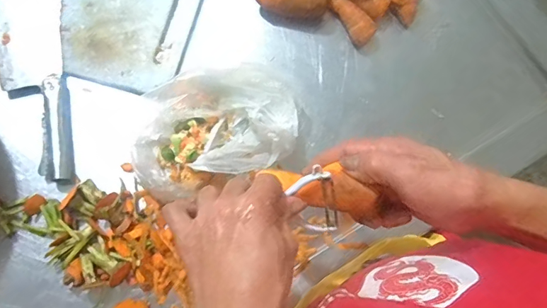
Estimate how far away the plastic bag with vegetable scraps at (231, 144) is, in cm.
54.3
